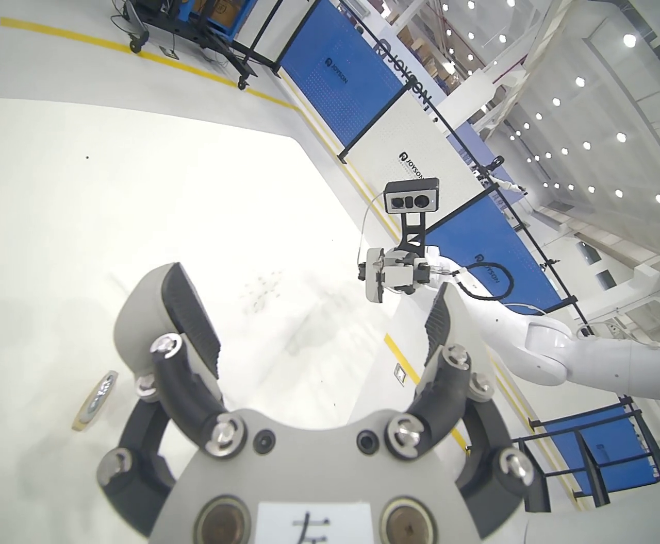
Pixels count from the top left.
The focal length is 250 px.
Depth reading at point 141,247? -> about 28 cm
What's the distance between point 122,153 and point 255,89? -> about 266 cm
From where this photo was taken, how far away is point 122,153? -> about 32 cm
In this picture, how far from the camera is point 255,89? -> about 237 cm
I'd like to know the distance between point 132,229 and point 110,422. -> about 20 cm
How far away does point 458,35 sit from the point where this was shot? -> about 409 cm
